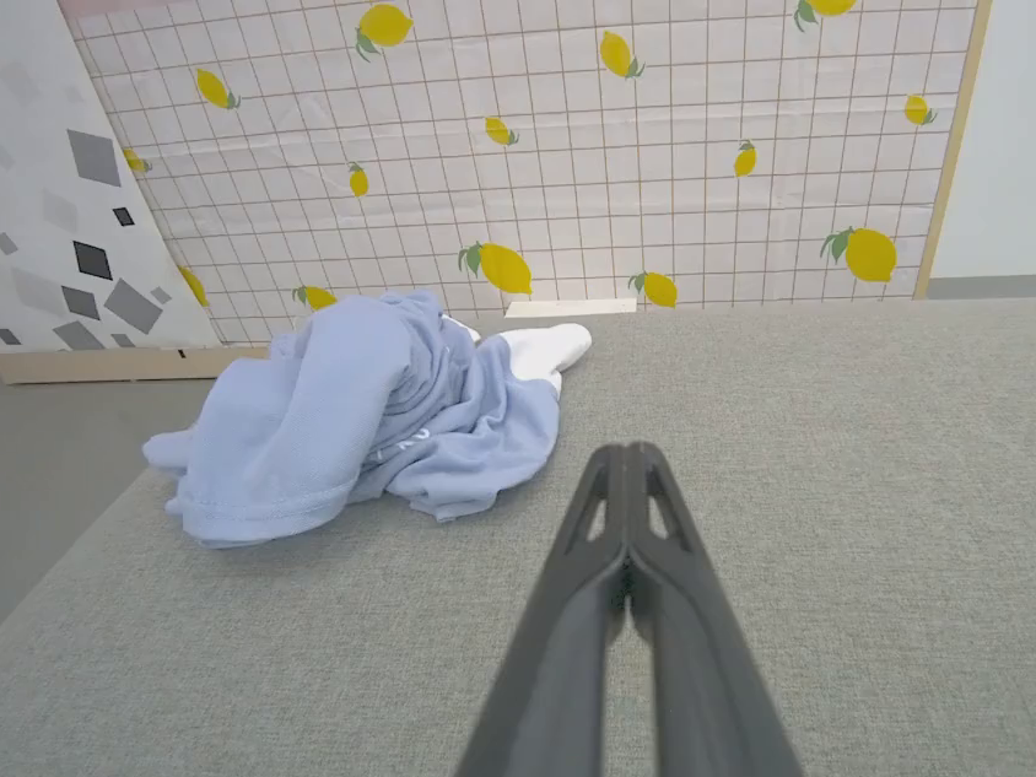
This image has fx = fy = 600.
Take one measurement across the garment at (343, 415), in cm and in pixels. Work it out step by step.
Real span ≈ 23.9 cm
Opposite edges: (149, 440), (560, 388)
Span in pixels = √((560 − 149)² + (440 − 388)²) = 414 px
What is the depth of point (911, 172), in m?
0.858
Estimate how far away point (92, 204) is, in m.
0.956
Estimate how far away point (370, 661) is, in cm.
24.7
